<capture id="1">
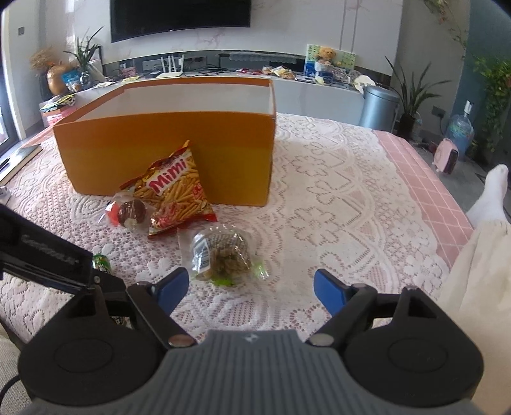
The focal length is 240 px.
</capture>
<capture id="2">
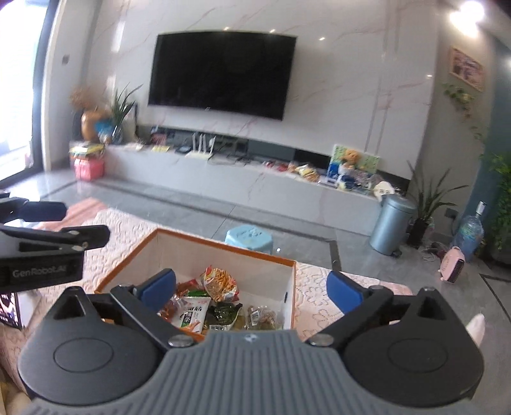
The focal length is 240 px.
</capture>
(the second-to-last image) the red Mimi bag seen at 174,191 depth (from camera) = 217 mm.
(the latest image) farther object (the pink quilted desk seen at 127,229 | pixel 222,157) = Pixel 222,157.
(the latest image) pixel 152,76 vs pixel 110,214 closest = Pixel 110,214.
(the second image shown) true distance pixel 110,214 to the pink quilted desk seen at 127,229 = 122 mm.
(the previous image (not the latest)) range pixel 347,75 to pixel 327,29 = 402 mm.
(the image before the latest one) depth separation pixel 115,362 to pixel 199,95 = 342 mm.
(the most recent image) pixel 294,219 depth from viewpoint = 1783 mm.
